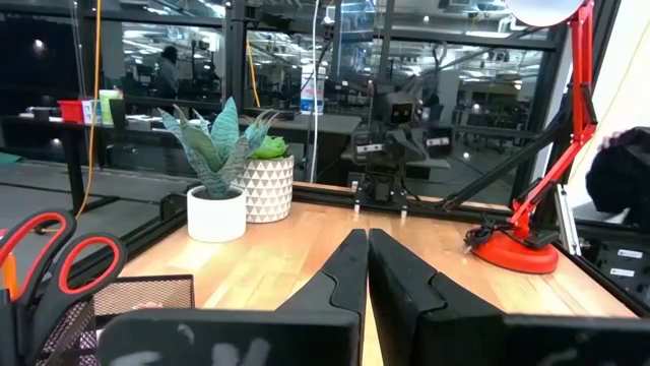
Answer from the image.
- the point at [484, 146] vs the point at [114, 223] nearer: point at [114, 223]
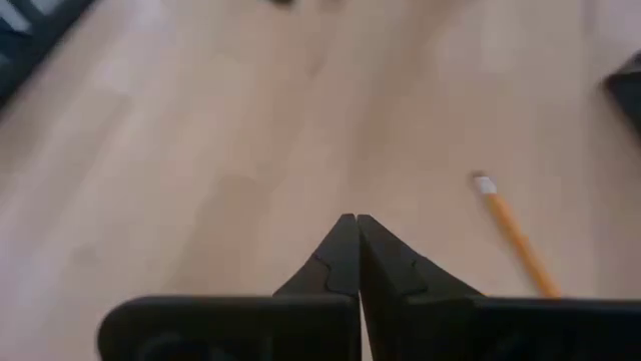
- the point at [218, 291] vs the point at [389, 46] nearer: point at [218, 291]
